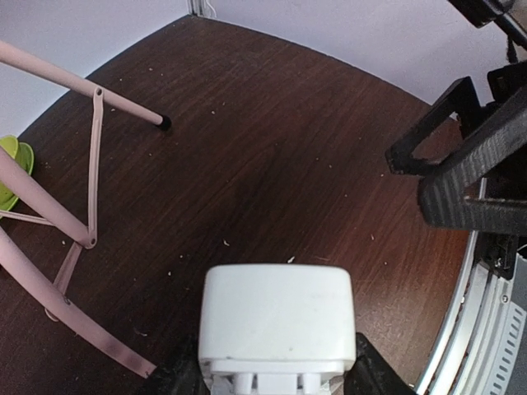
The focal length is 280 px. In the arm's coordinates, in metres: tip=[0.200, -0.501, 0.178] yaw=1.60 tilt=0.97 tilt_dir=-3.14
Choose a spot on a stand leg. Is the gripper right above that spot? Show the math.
Stand leg: at (90, 329)
Where the gripper would land: (273, 349)
Error right in the picture ≈ -0.105 m
Error up in the picture ≈ 0.001 m
Picture right, in the arm's axes = (cos(yaw), sin(yaw)) = (cos(1.60), sin(1.60)) = (-0.029, 1.000)
Picture up, in the arm's axes = (-sin(yaw), cos(yaw)) = (-1.000, -0.029)
Move = error right × picture right + error up × picture up = -0.105 × (-0.029, 1.000) + 0.001 × (-1.000, -0.029) = (0.002, -0.105) m
New position = tip + move = (0.200, -0.501) + (0.002, -0.105) = (0.202, -0.606) m
Length of the move = √(0.002² + (-0.105)²) = 0.105 m
Lined up (within 0.02 m)? 0.105 ≥ 0.02, so no
